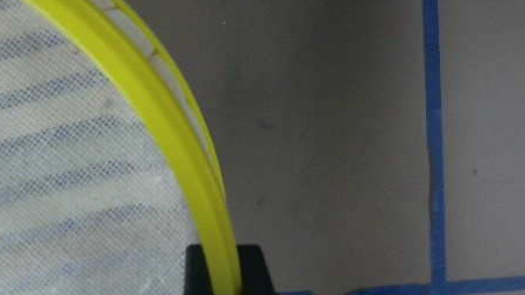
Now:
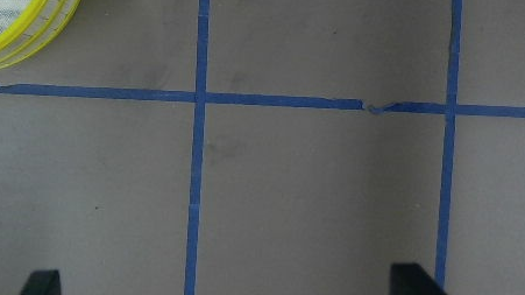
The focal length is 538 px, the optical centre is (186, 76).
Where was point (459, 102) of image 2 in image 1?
[449, 278]
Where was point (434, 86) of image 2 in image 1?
[412, 260]
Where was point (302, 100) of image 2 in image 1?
out of view
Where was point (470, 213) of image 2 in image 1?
out of view
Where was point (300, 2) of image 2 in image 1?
hidden
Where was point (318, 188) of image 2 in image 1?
out of view
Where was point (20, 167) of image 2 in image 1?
out of view
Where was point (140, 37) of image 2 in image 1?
out of view
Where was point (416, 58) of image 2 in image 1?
[382, 224]
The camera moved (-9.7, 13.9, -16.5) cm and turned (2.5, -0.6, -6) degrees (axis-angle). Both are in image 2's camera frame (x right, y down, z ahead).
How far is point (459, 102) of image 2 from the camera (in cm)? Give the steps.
Same point in image 1: (449, 278)
Lens distortion: small
Corrected for the turn = (449, 278) rotated by (-2.5, 0.6, 6) degrees = (437, 334)
Disparity in y = 334 − 102 = 232 px
Pixels from centre = 334 − 76 = 258 px
Depth = (focal length × move down − pixels from centre × move ahead) ÷ disparity = (538 × 13.9 − 258 × (-16.5)) ÷ 232 = (7478.2 − (-4257)) ÷ 232 = 11735.2 ÷ 232 = 50.6 cm
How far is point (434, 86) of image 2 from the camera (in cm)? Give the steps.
Same point in image 1: (412, 260)
Lens distortion: small
Corrected for the turn = (412, 260) rotated by (-2.5, 0.6, 6) degrees = (400, 311)
Disparity in y = 311 − 86 = 225 px
Pixels from centre = 311 − 76 = 235 px
Depth = (focal length × move down − pixels from centre × move ahead) ÷ disparity = (538 × 13.9 − 235 × (-16.5)) ÷ 225 = (7478.2 − (-3877.5)) ÷ 225 = 11355.7 ÷ 225 = 50.5 cm
